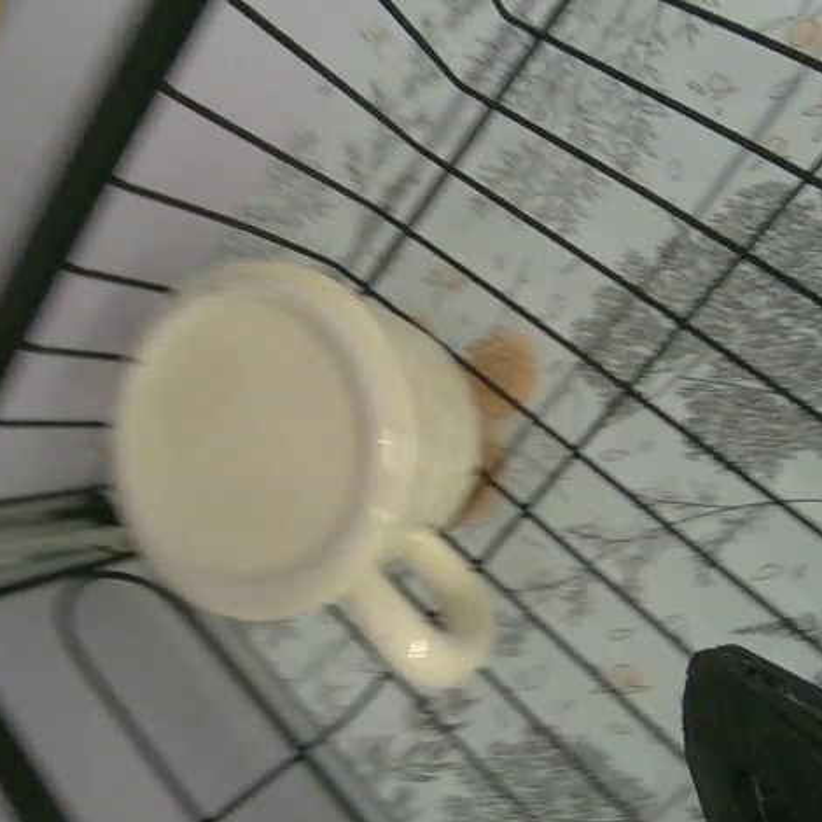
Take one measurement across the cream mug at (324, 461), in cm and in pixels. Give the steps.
True size ≈ 9.0 cm
Opposite edges: (269, 618), (380, 306)
Apparent size = √((380 − 269)² + (618 − 306)²) = 331 px
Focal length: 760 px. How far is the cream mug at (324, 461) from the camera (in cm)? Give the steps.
Depth = focal length × true size ÷ apparent size = 760 × 9.0 ÷ 331 = 20.7 cm
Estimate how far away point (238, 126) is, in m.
0.31
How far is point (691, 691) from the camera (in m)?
0.09
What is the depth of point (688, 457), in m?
0.26
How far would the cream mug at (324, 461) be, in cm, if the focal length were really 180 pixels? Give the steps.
Depth = focal length × true size ÷ apparent size = 180 × 9.0 ÷ 331 = 4.9 cm
